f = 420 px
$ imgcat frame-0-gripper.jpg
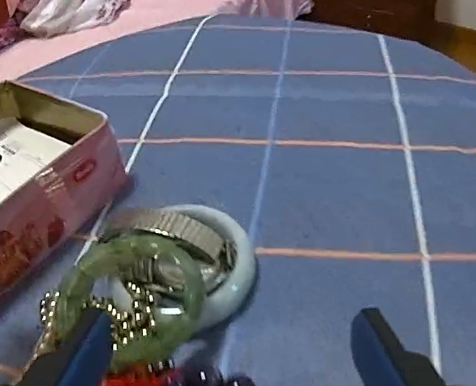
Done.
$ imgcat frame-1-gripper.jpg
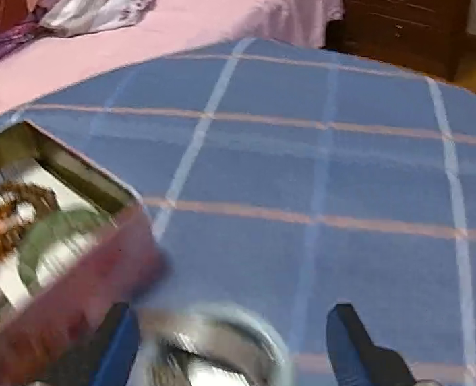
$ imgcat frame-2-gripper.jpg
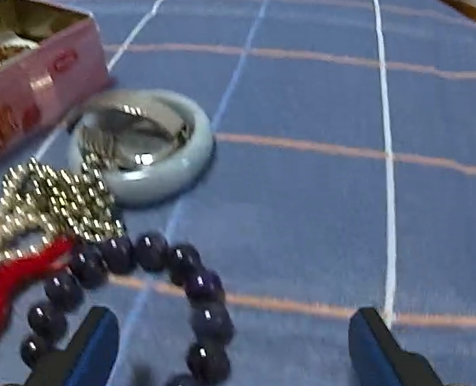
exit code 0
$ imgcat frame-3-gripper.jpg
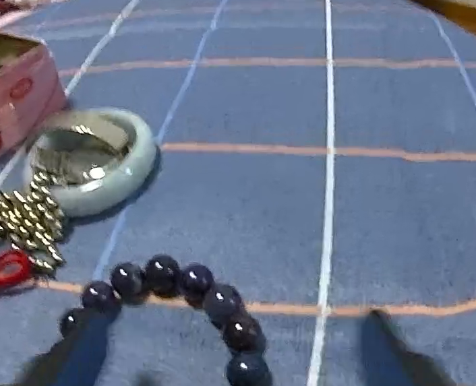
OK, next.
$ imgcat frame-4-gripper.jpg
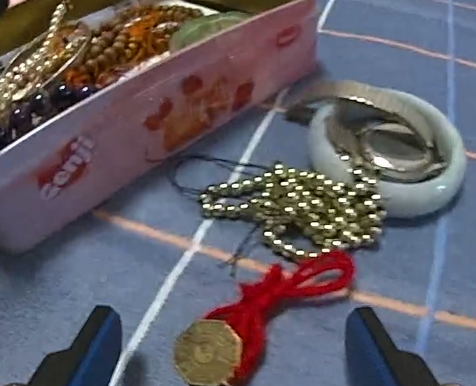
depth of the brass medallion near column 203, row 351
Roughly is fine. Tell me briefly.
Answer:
127 millimetres or so.
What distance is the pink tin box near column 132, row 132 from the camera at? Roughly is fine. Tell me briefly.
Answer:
Its depth is about 163 millimetres.
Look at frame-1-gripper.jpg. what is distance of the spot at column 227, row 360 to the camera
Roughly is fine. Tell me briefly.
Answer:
I'd estimate 172 millimetres.
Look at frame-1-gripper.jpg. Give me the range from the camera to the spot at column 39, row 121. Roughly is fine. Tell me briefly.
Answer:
Its depth is about 332 millimetres.
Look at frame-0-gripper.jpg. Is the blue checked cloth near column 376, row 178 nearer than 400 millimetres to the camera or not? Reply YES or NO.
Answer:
YES.
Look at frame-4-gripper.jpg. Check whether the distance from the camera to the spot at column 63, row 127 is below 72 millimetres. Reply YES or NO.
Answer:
NO.
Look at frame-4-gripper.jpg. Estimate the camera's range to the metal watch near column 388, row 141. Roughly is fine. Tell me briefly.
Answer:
About 177 millimetres.
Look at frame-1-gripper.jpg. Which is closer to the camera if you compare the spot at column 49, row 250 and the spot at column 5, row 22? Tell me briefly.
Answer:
The spot at column 49, row 250 is closer to the camera.
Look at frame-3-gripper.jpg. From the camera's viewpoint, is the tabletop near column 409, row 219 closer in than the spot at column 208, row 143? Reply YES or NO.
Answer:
YES.
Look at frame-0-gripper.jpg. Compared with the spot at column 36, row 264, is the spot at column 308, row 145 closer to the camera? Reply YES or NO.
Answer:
NO.
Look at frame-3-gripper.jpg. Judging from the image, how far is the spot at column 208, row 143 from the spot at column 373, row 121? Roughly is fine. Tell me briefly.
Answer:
Estimated: 91 millimetres.
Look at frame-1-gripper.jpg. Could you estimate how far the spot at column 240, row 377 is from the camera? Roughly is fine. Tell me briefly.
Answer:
Around 171 millimetres.
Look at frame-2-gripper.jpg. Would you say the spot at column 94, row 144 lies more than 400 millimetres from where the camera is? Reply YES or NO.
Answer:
NO.
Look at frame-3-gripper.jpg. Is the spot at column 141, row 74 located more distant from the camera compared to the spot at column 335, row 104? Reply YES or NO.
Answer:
YES.
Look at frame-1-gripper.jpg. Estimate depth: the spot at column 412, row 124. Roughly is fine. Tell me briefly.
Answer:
Depth: 297 millimetres.
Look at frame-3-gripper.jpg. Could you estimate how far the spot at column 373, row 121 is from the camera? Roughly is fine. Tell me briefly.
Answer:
Roughly 217 millimetres from the viewpoint.
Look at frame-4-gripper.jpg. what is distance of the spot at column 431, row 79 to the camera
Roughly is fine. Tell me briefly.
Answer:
About 219 millimetres from the camera.
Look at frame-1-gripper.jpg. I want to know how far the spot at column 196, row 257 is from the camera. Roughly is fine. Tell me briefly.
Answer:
Depth: 233 millimetres.
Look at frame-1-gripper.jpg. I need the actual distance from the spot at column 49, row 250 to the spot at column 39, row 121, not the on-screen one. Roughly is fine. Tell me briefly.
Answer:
Somewhere around 150 millimetres.
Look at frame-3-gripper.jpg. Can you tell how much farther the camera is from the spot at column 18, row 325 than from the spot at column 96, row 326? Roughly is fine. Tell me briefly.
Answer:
47 millimetres behind.
